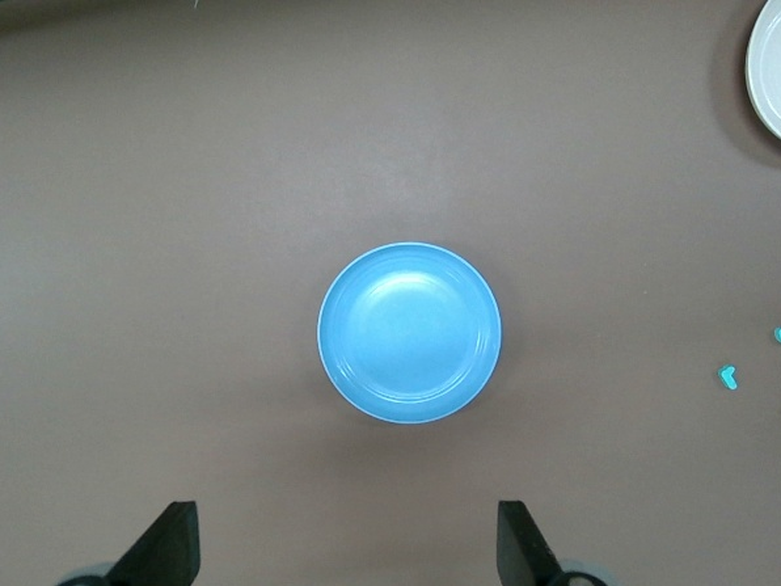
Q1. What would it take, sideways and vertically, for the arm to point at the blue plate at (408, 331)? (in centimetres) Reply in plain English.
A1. Go 3.9 cm to the right and 1.5 cm up.

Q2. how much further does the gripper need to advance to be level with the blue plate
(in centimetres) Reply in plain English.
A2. Roughly 40.5 cm.

